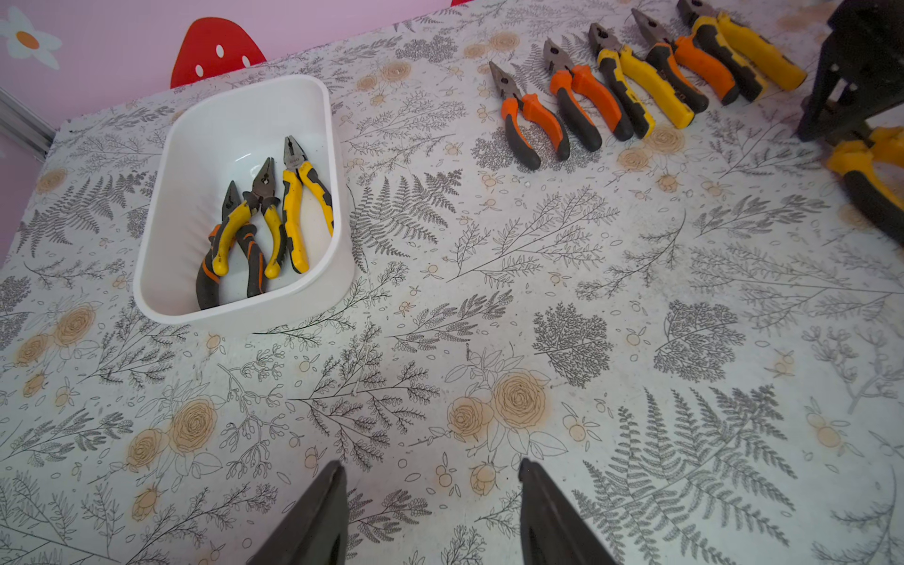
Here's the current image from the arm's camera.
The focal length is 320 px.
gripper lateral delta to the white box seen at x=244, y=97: 7.7 inches left.
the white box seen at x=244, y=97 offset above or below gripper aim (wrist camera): 4.3 inches up.
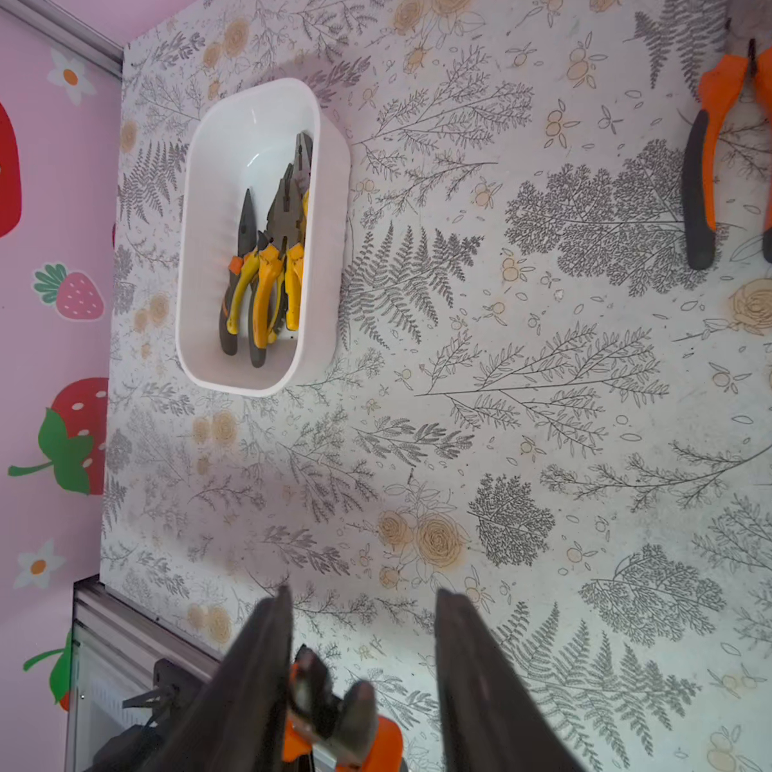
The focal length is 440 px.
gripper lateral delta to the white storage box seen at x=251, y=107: 4.1 inches left.
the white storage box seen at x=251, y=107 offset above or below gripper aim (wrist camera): 4.6 inches up.
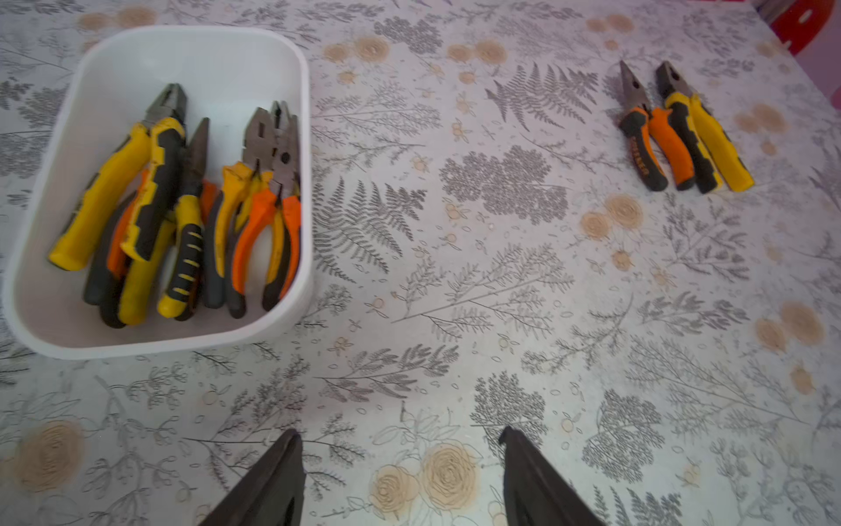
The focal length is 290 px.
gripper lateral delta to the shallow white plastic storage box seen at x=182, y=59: 7.7 inches left.
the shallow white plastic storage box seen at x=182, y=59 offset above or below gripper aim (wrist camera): 5.0 inches up.
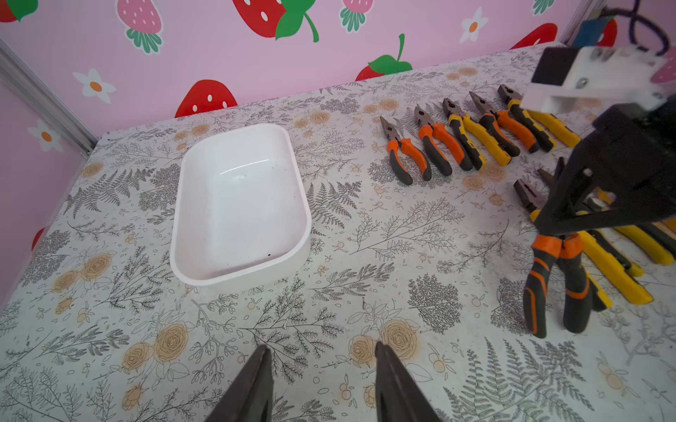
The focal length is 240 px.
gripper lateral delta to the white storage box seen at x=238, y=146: 5.9 inches left.
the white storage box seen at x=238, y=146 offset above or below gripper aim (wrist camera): 0.5 inches up.
